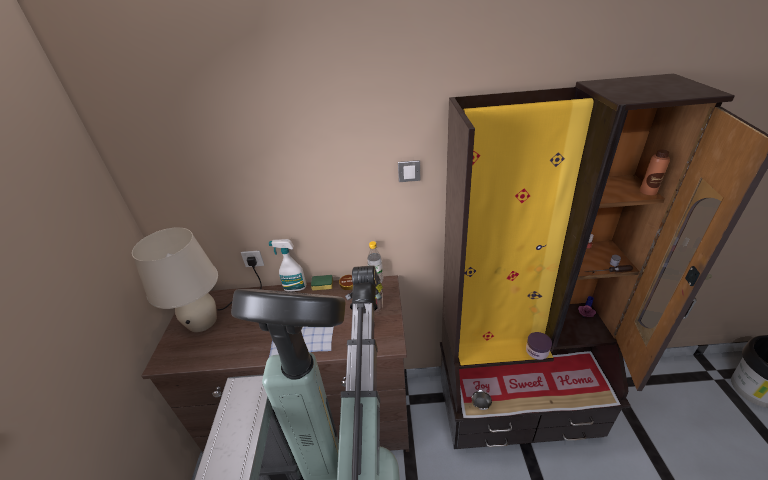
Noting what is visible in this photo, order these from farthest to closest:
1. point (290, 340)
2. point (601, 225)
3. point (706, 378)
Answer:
1. point (706, 378)
2. point (601, 225)
3. point (290, 340)

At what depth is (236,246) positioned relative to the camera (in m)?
1.678

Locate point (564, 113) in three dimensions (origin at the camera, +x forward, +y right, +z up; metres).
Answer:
(1.229, 0.576, 0.403)

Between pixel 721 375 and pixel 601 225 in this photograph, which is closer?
pixel 601 225

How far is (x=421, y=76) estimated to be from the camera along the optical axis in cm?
130.2

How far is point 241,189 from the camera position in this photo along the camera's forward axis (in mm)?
1518

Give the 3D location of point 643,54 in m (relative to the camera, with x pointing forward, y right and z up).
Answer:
(1.294, 0.871, 0.623)

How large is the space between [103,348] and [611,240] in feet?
6.734

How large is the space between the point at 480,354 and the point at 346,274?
2.314 feet

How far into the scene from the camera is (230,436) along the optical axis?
794 millimetres

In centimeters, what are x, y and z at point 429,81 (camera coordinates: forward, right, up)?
(131.2, 15.5, 54.0)

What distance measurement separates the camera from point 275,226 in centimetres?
162.7

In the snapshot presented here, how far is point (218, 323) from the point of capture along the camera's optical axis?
64.27 inches

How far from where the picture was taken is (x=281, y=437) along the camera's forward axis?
37.61 inches

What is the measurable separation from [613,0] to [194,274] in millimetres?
1667

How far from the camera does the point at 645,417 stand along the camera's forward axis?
2006 millimetres

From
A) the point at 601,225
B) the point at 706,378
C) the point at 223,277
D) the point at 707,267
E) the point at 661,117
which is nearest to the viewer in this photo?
the point at 707,267

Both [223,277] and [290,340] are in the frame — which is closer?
[290,340]

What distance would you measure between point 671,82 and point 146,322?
2.110m

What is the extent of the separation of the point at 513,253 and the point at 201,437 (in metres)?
1.589

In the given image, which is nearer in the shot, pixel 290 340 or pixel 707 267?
pixel 290 340

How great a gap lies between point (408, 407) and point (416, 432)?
0.476 feet

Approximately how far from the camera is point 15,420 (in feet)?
3.346
